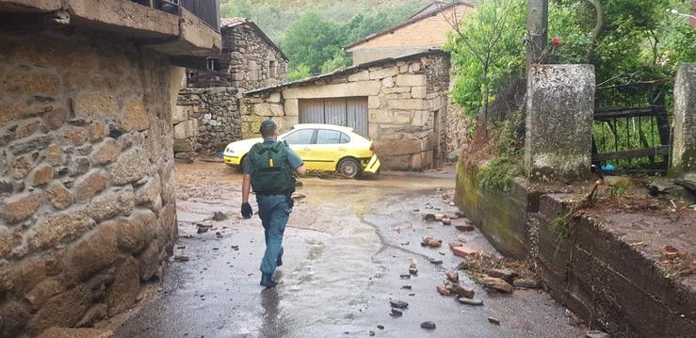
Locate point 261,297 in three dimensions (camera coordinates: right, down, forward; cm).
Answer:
(-79, 118, 488)

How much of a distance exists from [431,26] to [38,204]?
23153mm

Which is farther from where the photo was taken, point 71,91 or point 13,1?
point 71,91

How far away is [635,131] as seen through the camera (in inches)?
267

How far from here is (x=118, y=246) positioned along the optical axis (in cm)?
434

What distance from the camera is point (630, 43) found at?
718 cm

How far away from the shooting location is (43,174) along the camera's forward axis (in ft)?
11.6

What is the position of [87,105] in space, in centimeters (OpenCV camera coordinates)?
(-194, -47, 398)

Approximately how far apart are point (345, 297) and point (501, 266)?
72.2 inches

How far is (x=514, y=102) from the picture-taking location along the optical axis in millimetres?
7207

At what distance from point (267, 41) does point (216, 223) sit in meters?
14.0

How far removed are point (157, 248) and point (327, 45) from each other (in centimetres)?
2890

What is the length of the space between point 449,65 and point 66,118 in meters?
15.5

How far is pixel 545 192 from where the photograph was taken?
521 centimetres

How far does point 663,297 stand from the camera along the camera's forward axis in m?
3.13

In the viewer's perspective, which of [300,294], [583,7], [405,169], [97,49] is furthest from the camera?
[405,169]

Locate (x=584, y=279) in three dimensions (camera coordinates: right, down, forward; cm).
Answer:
(188, 87, 425)

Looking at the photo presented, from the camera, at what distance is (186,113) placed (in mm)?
18172

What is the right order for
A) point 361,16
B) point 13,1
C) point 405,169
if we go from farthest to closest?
point 361,16 → point 405,169 → point 13,1

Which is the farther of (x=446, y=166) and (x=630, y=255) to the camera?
(x=446, y=166)

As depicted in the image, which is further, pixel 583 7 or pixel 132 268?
pixel 583 7

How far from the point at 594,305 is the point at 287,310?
8.02 ft

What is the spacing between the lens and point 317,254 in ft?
21.0
